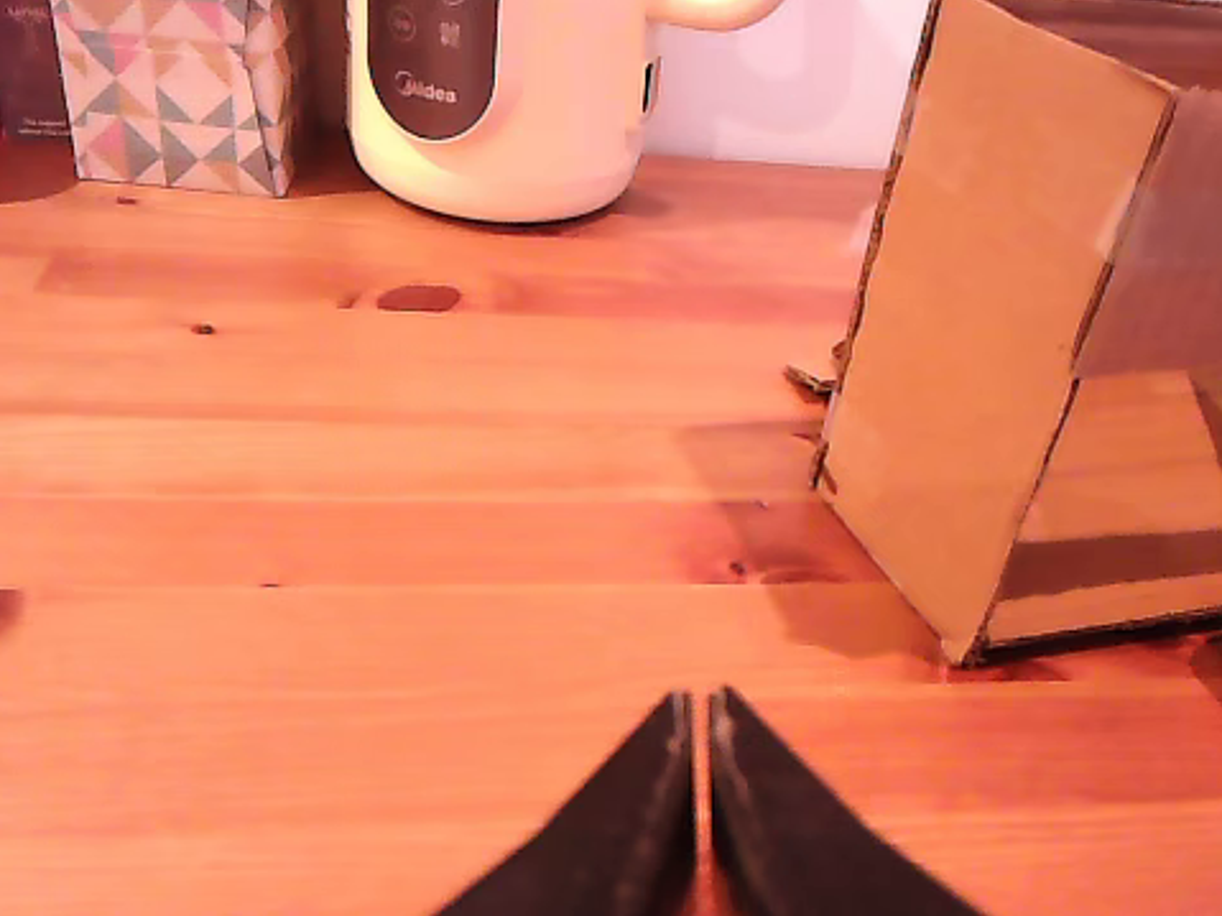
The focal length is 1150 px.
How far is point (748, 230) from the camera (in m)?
0.599
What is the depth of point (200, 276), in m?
0.485
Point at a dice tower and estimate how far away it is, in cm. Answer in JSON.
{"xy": [991, 338], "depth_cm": 30.2}
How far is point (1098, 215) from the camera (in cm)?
26.4
